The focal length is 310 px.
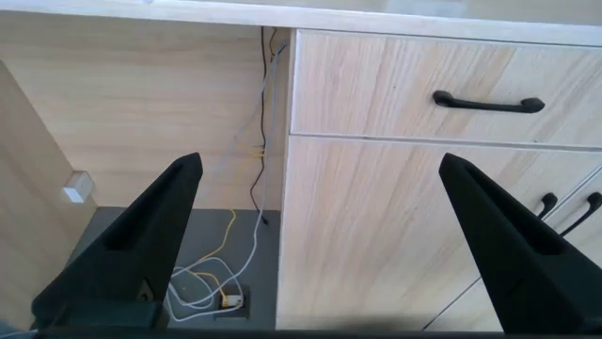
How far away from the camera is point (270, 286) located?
1099 millimetres

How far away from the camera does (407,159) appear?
1.402 ft

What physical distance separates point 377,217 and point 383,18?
0.315 metres

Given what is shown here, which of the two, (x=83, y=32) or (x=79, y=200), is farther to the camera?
(x=79, y=200)

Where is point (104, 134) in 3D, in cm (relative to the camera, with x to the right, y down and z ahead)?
(-62.5, -14.9, 101.7)

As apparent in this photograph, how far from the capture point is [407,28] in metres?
0.301

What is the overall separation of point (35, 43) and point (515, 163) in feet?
3.552

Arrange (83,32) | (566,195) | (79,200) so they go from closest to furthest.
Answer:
(566,195)
(83,32)
(79,200)

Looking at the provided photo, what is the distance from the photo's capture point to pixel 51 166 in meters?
1.015

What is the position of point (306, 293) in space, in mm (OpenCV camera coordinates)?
(11, 258, 738)

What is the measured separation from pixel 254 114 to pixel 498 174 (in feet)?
2.230

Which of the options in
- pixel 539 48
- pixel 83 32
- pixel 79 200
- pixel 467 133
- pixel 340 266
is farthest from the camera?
pixel 79 200

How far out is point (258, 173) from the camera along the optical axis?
113.9 cm

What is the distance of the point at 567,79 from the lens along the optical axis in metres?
0.344

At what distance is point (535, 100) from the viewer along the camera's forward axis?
35.5cm

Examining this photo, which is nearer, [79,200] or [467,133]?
[467,133]

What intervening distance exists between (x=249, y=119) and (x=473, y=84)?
713 mm

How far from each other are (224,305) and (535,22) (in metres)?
1.047

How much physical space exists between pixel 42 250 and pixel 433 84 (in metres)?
1.207

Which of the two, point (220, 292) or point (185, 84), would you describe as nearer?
point (185, 84)

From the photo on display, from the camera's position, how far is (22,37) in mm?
798

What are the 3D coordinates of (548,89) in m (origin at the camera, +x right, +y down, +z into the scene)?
(0.272, -0.101, 0.353)

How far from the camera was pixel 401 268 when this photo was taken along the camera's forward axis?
650 mm
